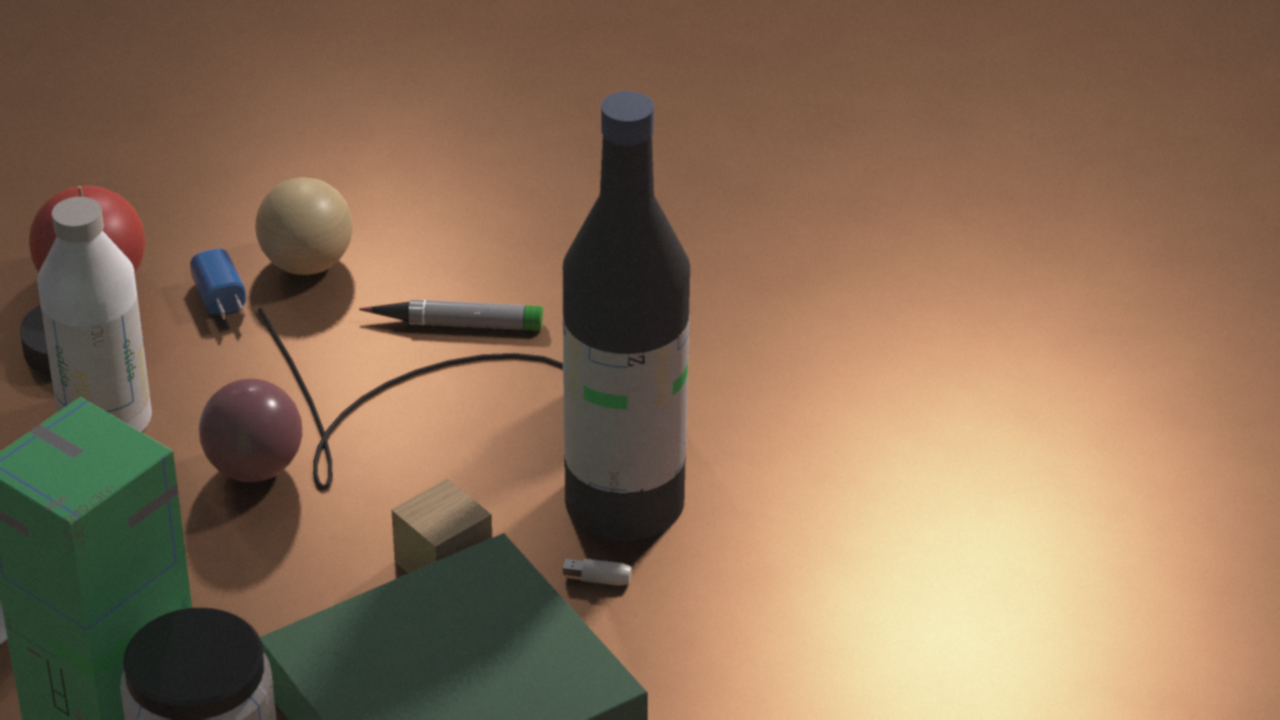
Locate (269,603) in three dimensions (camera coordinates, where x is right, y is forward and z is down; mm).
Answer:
(-225, 1799, 148)

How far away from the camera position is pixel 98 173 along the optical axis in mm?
2141

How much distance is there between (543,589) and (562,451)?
0.573 ft

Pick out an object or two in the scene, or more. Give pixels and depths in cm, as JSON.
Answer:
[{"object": "ball", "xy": [303, 226], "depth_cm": 200.5}, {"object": "bottle", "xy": [93, 317], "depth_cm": 184.4}]

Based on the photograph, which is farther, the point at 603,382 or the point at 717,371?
the point at 717,371

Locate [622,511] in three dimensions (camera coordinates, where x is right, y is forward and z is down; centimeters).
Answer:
(-1.1, 183.0, 9.3)

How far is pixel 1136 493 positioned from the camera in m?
1.883

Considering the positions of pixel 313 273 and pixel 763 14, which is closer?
pixel 313 273

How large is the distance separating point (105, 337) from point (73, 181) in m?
0.308

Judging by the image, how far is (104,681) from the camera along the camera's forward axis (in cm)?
161.2

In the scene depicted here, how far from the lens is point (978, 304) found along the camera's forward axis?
6.665ft

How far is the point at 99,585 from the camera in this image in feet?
5.159

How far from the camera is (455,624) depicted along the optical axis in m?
1.730

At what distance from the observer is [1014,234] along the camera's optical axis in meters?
2.094

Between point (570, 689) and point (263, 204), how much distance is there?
49.5 centimetres

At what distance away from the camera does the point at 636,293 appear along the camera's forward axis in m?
1.725

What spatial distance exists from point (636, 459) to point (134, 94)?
0.618 meters

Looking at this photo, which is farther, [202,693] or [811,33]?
[811,33]
